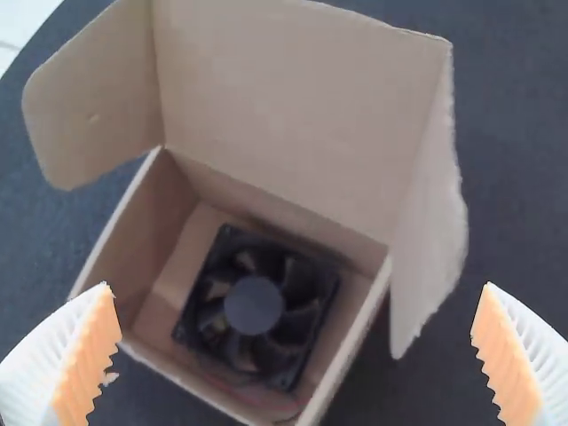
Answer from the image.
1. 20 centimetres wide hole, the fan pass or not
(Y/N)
Y
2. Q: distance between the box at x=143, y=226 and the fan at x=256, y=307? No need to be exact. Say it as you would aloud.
ten centimetres
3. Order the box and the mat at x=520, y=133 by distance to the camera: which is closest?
the box
